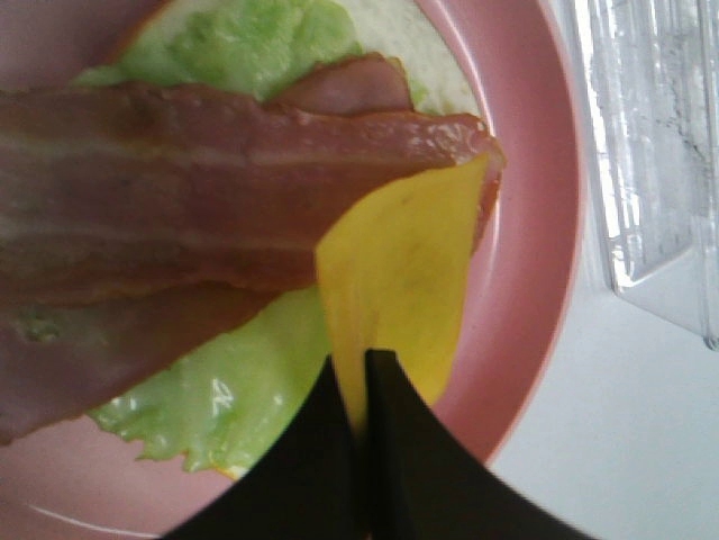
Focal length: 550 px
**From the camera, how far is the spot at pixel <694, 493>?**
The z-distance from the camera to the spot at pixel <694, 493> is 30.5 centimetres.

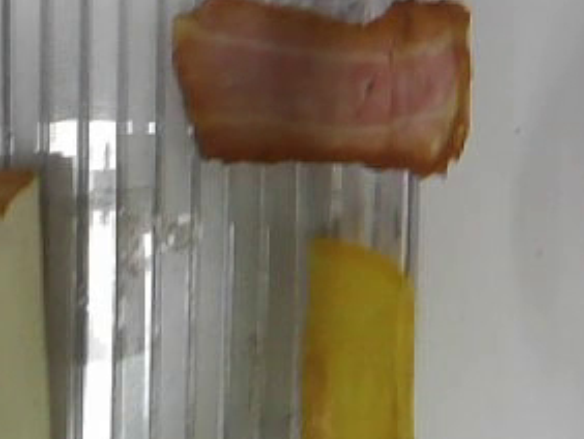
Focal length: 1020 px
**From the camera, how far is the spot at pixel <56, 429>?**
The z-distance from the camera to the spot at pixel <56, 429> is 32.3 centimetres.

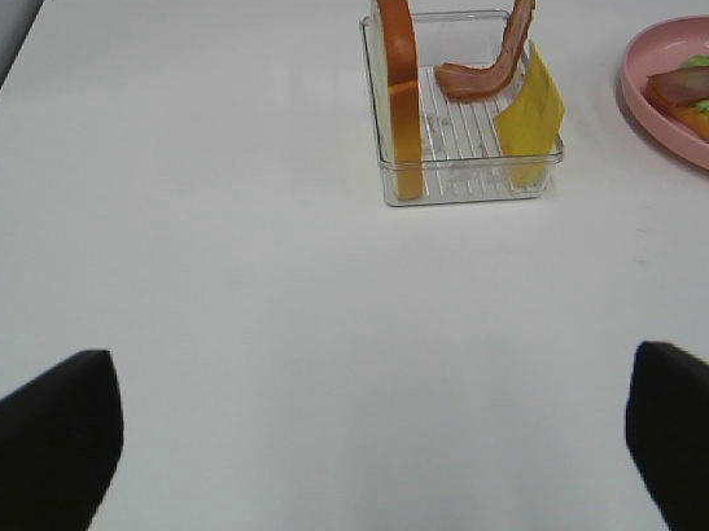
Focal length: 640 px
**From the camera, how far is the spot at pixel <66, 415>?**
The z-distance from the camera to the spot at pixel <66, 415> is 10.3 centimetres.

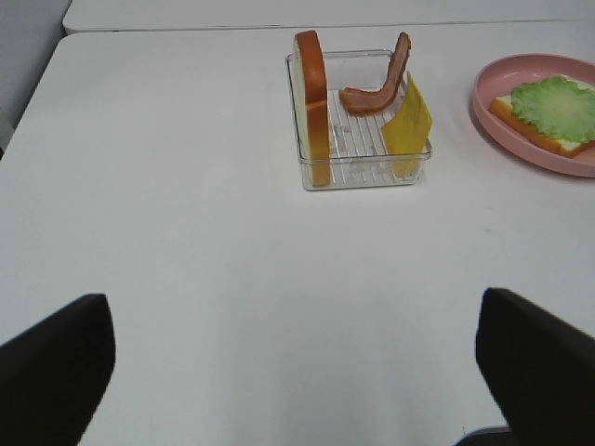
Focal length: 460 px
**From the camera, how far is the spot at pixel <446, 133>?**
The z-distance from the camera to the spot at pixel <446, 133> is 54.8 centimetres.

